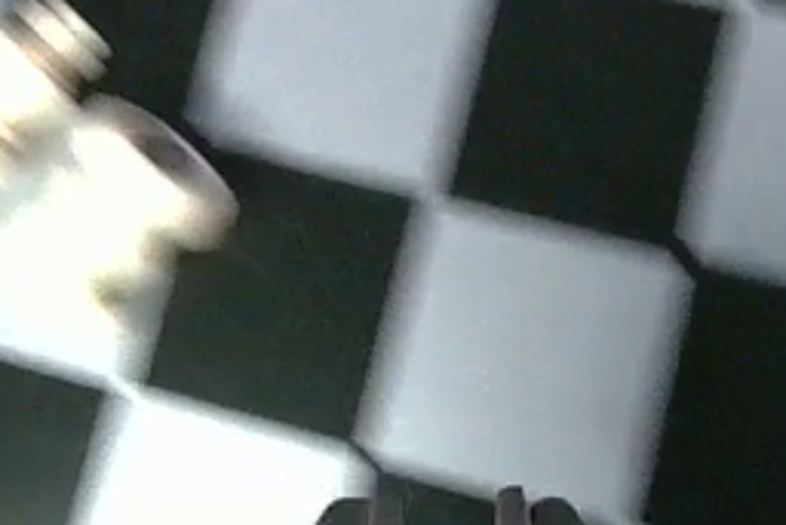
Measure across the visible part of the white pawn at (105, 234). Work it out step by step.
True size: about 2.9 cm
Opposite edges: (42, 318), (180, 138)
Size in the image = sqrt((180 - 42)^2 + (318 - 138)^2) = 227 px
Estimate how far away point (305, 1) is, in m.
0.155
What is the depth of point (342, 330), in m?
0.147
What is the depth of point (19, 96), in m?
0.149
